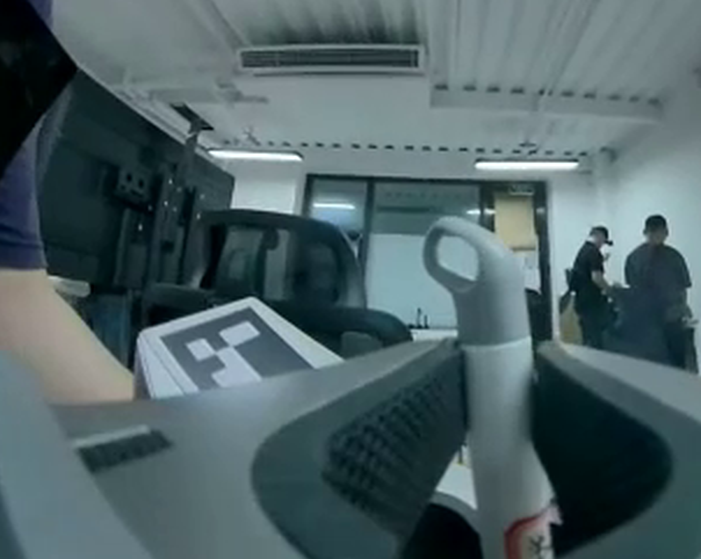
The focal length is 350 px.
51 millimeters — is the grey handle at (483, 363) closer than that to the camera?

no

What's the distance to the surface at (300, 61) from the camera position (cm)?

227.3

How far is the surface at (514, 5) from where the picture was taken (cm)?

159.0

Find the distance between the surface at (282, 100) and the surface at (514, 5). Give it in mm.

2174

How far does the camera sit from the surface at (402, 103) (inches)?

104.6

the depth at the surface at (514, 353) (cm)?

9.8

